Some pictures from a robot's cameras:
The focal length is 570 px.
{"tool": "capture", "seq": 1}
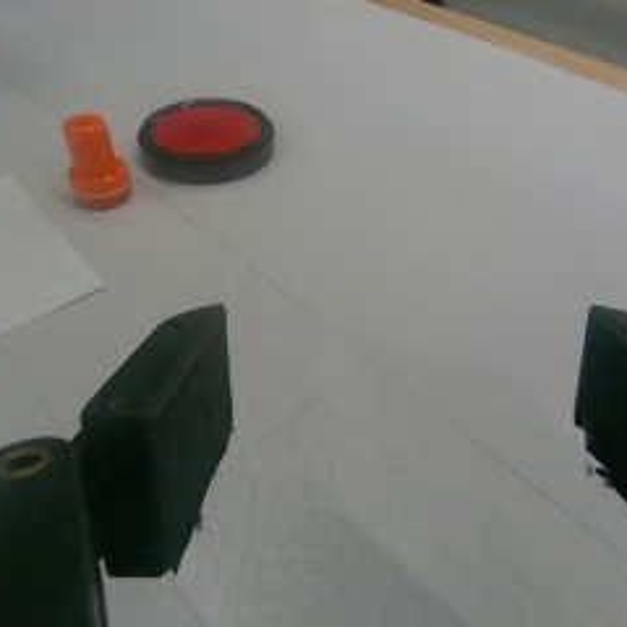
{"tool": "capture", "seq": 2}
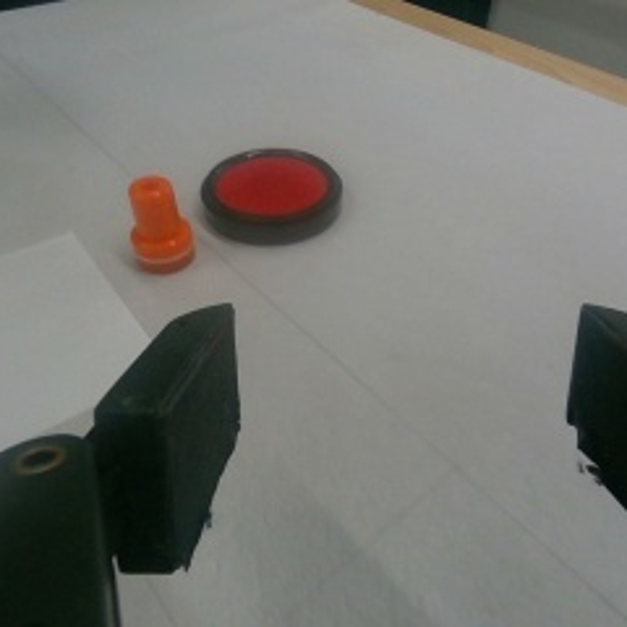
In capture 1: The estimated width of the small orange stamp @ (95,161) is 2.1 centimetres.
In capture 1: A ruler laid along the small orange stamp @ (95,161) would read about 4.1 centimetres.
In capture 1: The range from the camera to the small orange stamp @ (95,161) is 24.7 centimetres.
